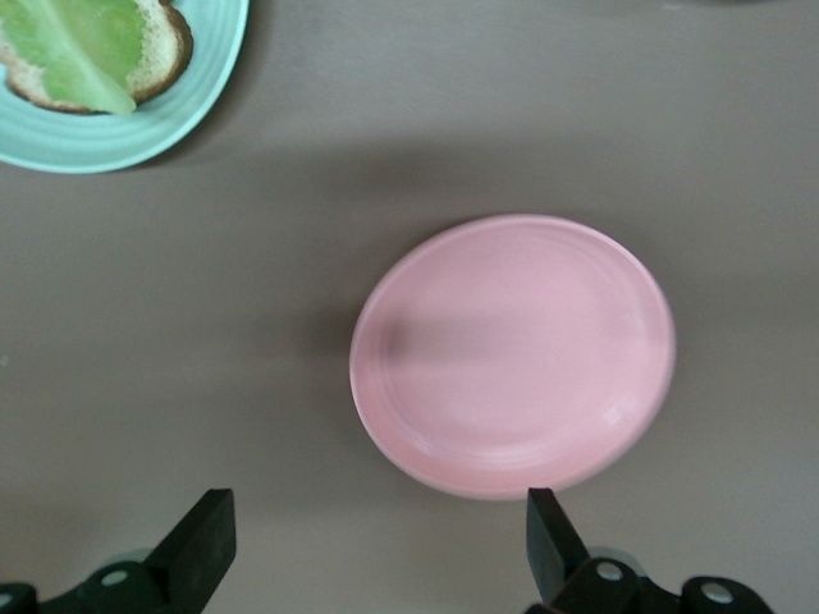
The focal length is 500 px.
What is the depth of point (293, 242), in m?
0.298
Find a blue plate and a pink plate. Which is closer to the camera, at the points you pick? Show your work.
Blue plate: at (41, 140), depth: about 25.8 cm
Pink plate: at (513, 351), depth: about 32.7 cm
Compare the depths: 25.8 < 32.7
Answer: blue plate
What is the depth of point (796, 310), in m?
0.325
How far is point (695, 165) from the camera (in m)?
0.286
